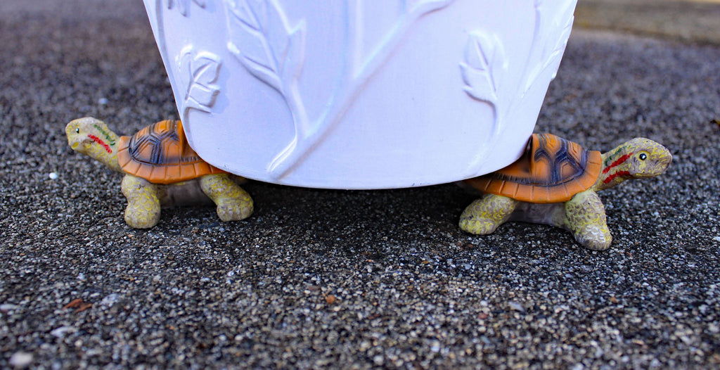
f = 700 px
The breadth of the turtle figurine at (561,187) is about 5 cm.
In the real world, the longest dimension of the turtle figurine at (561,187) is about 10 cm.
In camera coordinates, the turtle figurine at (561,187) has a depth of 31 cm.
